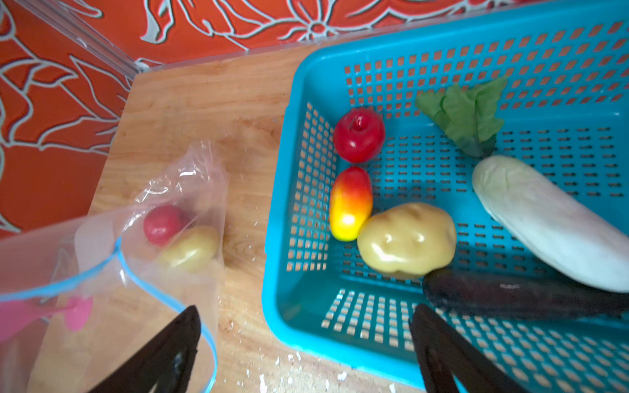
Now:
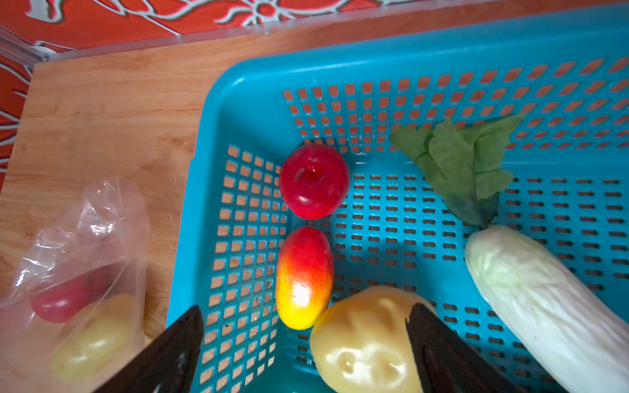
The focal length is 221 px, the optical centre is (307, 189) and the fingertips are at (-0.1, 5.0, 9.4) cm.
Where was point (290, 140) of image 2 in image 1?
[342, 108]
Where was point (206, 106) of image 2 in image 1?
[296, 76]
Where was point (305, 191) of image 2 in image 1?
[355, 138]
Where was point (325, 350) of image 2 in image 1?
[371, 237]
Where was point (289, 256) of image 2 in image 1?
[341, 185]
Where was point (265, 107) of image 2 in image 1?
[331, 79]
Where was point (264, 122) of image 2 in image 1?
[328, 91]
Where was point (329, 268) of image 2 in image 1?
[370, 194]
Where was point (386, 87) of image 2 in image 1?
[413, 60]
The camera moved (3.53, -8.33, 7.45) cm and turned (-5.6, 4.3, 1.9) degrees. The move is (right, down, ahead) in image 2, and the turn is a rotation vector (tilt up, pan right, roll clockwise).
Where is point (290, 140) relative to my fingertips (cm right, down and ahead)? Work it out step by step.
Same point in image 1: (342, 108)
Lens distortion: small, but non-square pixels can throw off triangulation
Depth by eye ≈ 19.7 cm
Right of the camera ≈ -1.5 cm
Down from the camera ≈ -4.1 cm
From the fingertips = (right, down, depth) - fingertips = (-1.5, -4.1, 19.7) - (-0.1, 5.0, 9.4) = (-1.4, -9.1, 10.3) cm
Would the fingertips close on that exact spot? no
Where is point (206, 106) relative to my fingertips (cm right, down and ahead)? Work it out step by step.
Same point in image 1: (296, 76)
Lens distortion: small
Without the rotation = (296, 76) rotated by (5.6, -4.3, -1.9) degrees = (274, 47)
Parallax in x = 274 - 206 = 68 px
Pixels from centre = 274 - 307 = -33 px
Depth = (focal length · move right - pixels from centre · move ahead) / parallax = (221 · 3.53 - (-33) · 7.45) / 68 = (780.13 - (-245.85)) / 68 = 1025.98 / 68 = 15.1 cm
Right of the camera ≈ -6.9 cm
Down from the camera ≈ -5.3 cm
From the fingertips = (right, down, depth) - fingertips = (-6.9, -5.3, 15.1) - (-0.1, 5.0, 9.4) = (-6.8, -10.3, 5.7) cm
Would the fingertips close on that exact spot? no
